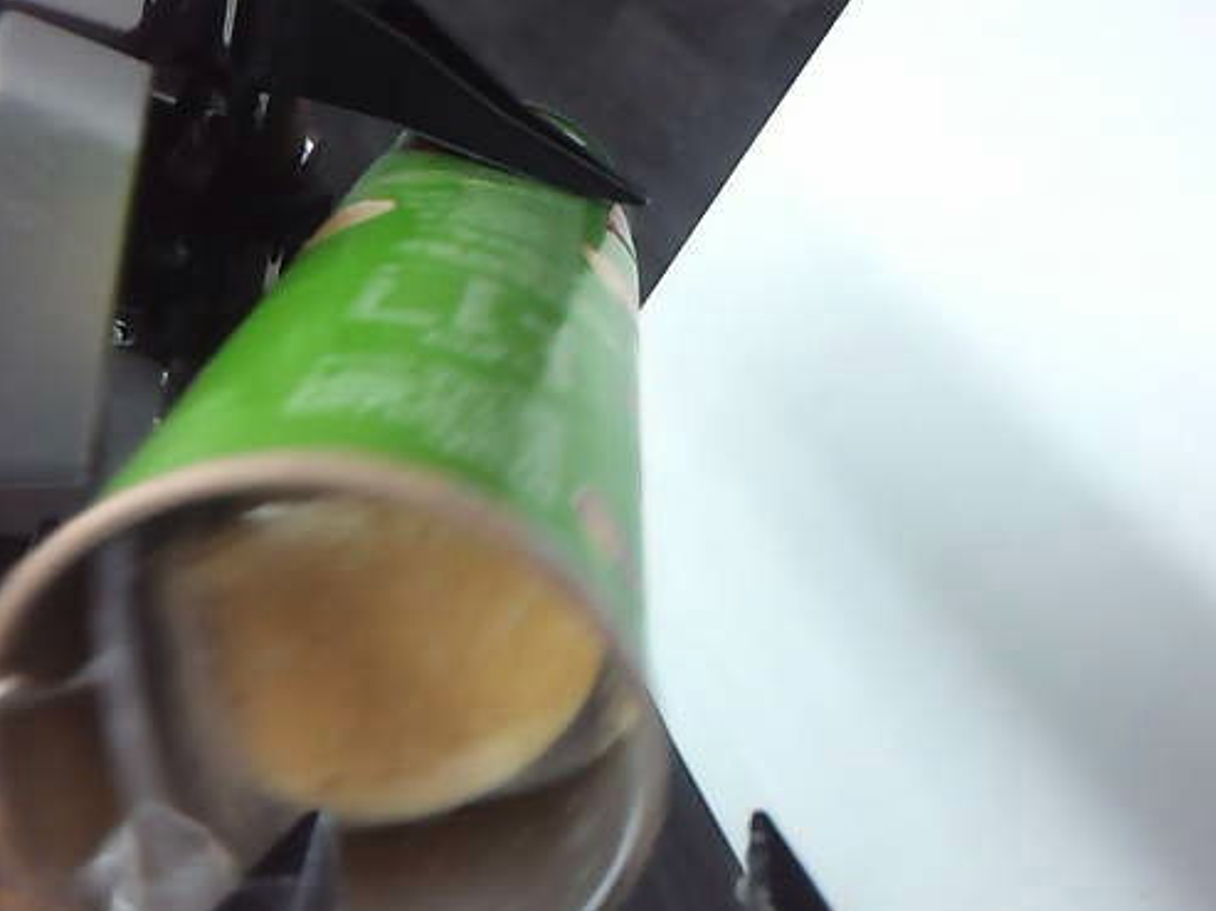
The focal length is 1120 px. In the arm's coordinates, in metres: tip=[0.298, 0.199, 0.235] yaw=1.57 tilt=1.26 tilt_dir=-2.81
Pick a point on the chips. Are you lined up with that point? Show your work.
Chips: at (368, 653)
Going straight down, the gripper lands: below the image
Offset right in the image ~ -0.034 m
Offset up in the image ~ 0.023 m
Image right, in the arm's axes = (cos(yaw), sin(yaw)) = (cos(1.57), sin(1.57)) = (0.001, 1.000)
Image up, in the arm's axes = (-sin(yaw), cos(yaw)) = (-1.000, 0.001)
Move = offset right * image right + offset up * image up = -0.034 * (0.001, 1.000) + 0.023 * (-1.000, 0.001) = (-0.023, -0.034) m
Target = tip + move = (0.298, 0.199) + (-0.023, -0.034) = (0.275, 0.165) m
Distance to move = sqrt((-0.023)**2 + (-0.034)**2) = 0.041 m
Lined up (within 0.02 m)? 0.041 >= 0.02, so no
